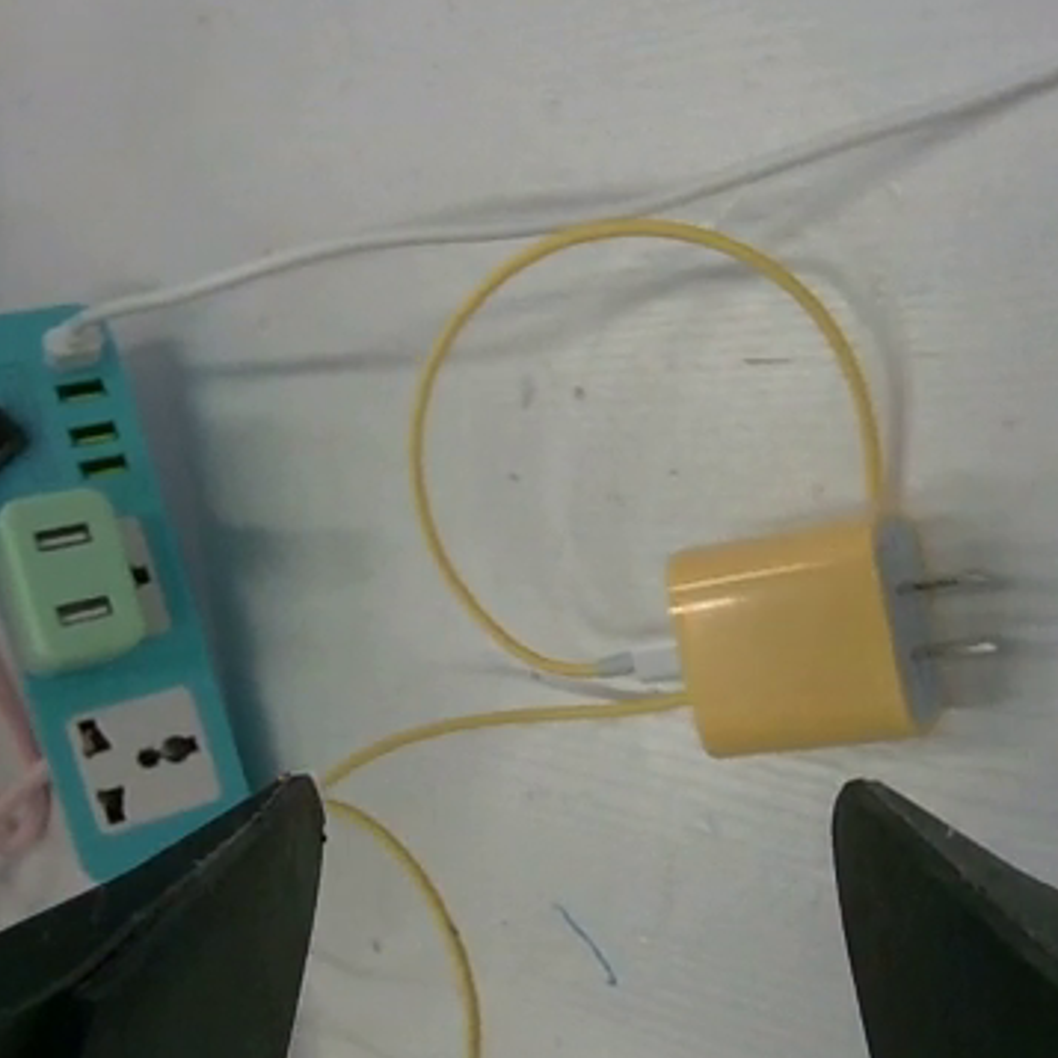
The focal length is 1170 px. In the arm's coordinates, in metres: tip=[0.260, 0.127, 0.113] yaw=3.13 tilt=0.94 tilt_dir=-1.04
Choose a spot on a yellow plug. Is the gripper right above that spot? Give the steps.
Yellow plug: at (804, 629)
Where the gripper would land: (829, 723)
Gap right in the picture ≈ -0.005 m
Gap up in the picture ≈ 0.017 m
Picture right, in the arm's axes = (cos(yaw), sin(yaw)) = (cos(3.13), sin(3.13)) = (-1.000, 0.012)
Picture up, in the arm's axes = (-sin(yaw), cos(yaw)) = (-0.012, -1.000)
Move = gap right × picture right + gap up × picture up = -0.005 × (-1.000, 0.012) + 0.017 × (-0.012, -1.000) = (0.005, -0.017) m
New position = tip + move = (0.260, 0.127) + (0.005, -0.017) = (0.265, 0.110) m
Distance to move = √(0.005² + (-0.017)²) = 0.018 m
Lined up (within 0.02 m)? 0.018 < 0.02, so yes
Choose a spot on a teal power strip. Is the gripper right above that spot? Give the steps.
Teal power strip: at (131, 718)
Where the gripper would land: (829, 723)
Gap right in the picture ≈ -0.190 m
Gap up in the picture ≈ -0.014 m
Picture right, in the arm's axes = (cos(yaw), sin(yaw)) = (cos(3.13), sin(3.13)) = (-1.000, 0.012)
Picture up, in the arm's axes = (-sin(yaw), cos(yaw)) = (-0.012, -1.000)
Move = gap right × picture right + gap up × picture up = -0.190 × (-1.000, 0.012) + (-0.014) × (-0.012, -1.000) = (0.190, 0.012) m
New position = tip + move = (0.260, 0.127) + (0.190, 0.012) = (0.450, 0.139) m
Distance to move = √(0.190² + 0.012²) = 0.190 m
Lined up (within 0.02 m)? 0.190 ≥ 0.02, so no
